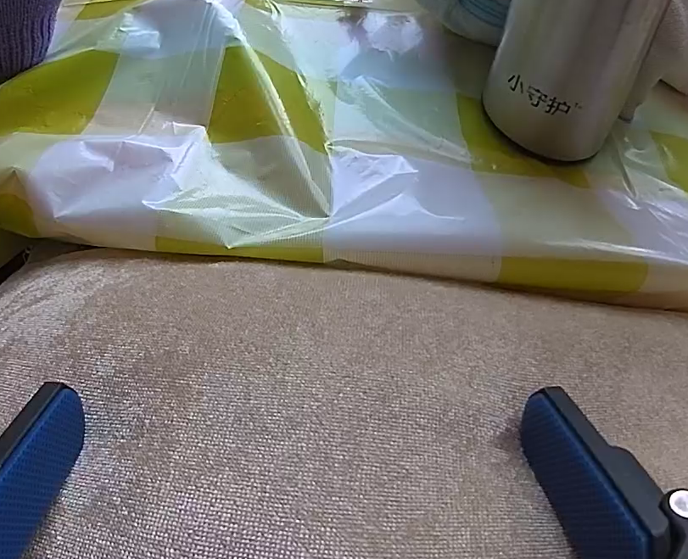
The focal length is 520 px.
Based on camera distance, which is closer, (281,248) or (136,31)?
(281,248)

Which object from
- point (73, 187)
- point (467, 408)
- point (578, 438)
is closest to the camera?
point (578, 438)

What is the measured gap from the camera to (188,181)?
7.01 inches

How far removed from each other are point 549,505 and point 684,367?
0.255 ft

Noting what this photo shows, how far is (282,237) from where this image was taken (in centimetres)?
16.5

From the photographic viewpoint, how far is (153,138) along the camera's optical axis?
0.634ft

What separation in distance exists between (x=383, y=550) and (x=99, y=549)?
0.059 meters

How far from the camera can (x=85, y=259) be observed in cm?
16.4

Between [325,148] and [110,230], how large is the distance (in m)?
0.087

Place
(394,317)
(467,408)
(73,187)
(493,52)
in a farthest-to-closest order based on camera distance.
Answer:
1. (493,52)
2. (73,187)
3. (394,317)
4. (467,408)

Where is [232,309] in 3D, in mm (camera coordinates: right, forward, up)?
(-31, 145, -9)

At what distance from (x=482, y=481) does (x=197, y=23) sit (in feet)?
0.765

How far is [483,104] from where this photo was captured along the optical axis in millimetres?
227

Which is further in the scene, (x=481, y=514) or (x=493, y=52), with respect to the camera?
(x=493, y=52)

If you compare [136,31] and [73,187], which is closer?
[73,187]

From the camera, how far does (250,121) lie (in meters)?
0.200

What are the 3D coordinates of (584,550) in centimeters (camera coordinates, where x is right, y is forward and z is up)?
(4.9, 8.7, -5.5)

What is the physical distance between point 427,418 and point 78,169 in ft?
0.487

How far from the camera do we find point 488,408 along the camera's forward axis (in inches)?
4.98

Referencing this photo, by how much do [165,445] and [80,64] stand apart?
0.195m

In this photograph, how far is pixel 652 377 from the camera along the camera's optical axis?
0.456 feet

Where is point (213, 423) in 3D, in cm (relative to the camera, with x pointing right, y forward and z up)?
(-3.0, 11.7, -3.4)

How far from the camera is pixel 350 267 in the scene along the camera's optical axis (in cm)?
16.5
